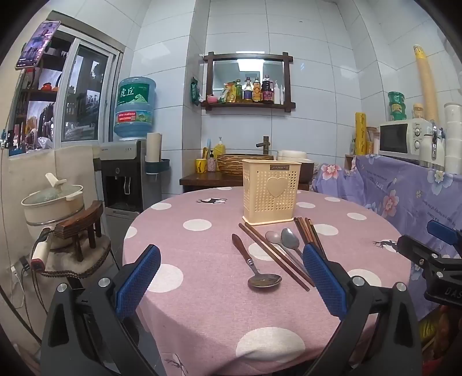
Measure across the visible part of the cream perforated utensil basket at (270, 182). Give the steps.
Actual size ≈ 15.6 cm
Edges: (269, 223), (271, 160)
Apparent size = √((271 − 269)² + (223 − 160)²) = 63 px
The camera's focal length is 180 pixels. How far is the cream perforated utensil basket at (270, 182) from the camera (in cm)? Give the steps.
Distance from the camera = focal length × actual size / apparent size = 180 × 15.6 / 63 = 44.6 cm
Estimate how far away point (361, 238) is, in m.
0.33
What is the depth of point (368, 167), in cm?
96.0
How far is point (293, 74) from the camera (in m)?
1.21
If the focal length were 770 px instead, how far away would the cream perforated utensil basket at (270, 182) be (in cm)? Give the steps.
Distance from the camera = focal length × actual size / apparent size = 770 × 15.6 / 63 = 190.7 cm
